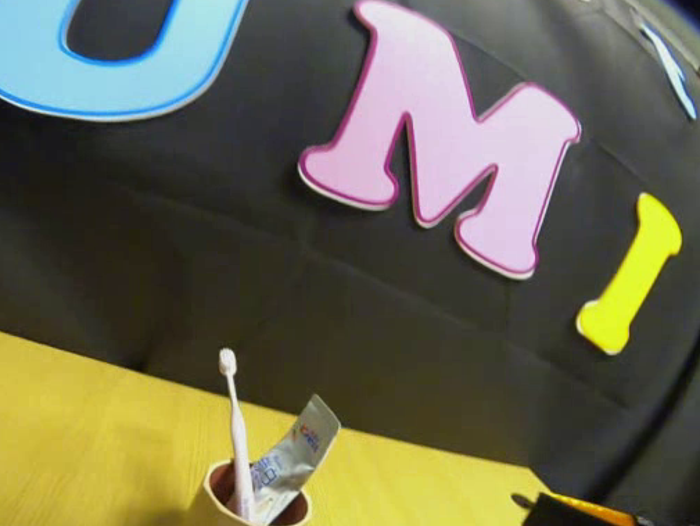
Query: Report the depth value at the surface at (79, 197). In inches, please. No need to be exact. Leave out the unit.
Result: 16
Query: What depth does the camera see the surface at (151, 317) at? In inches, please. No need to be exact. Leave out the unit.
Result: 19
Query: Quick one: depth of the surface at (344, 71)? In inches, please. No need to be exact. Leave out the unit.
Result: 18
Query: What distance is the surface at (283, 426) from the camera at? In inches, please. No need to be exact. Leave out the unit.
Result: 21
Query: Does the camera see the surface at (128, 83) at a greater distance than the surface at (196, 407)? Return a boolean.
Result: false
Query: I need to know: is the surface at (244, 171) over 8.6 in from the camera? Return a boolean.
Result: true
